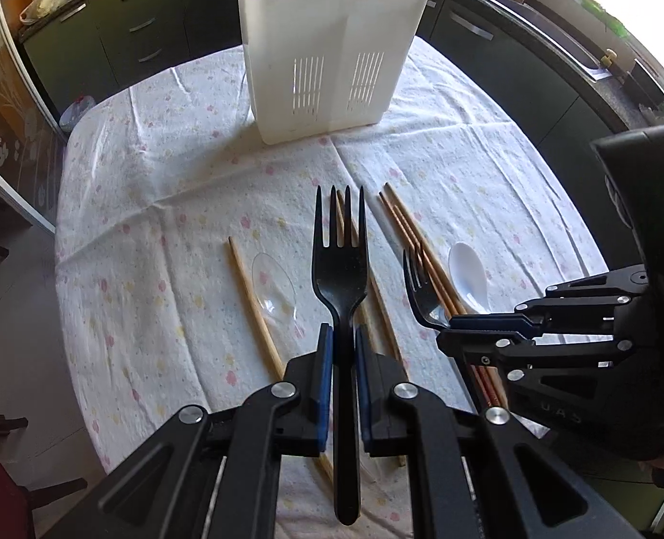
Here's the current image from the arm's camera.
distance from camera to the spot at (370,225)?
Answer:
about 24.5 cm
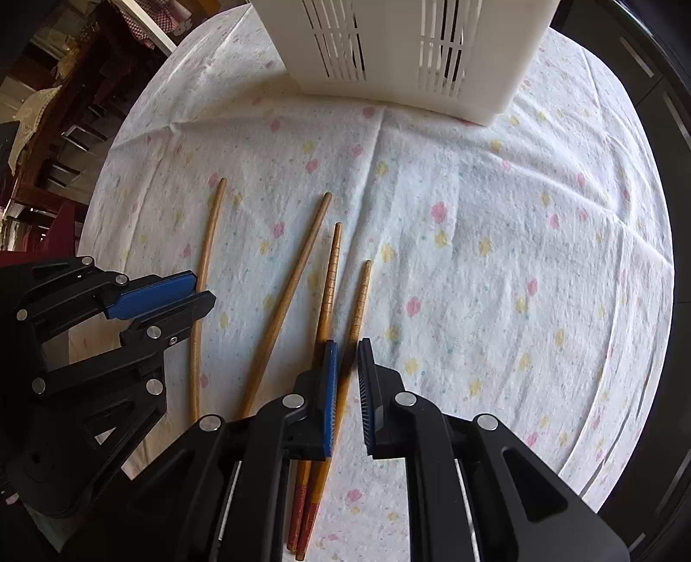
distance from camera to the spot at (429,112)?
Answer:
about 13.1 cm
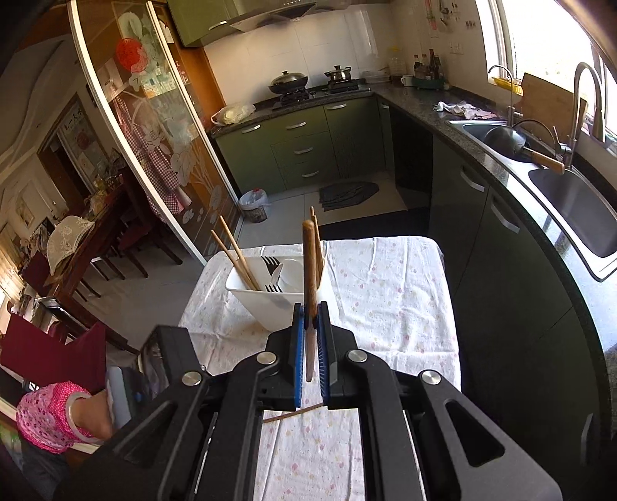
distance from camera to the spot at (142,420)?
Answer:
about 4.2 cm
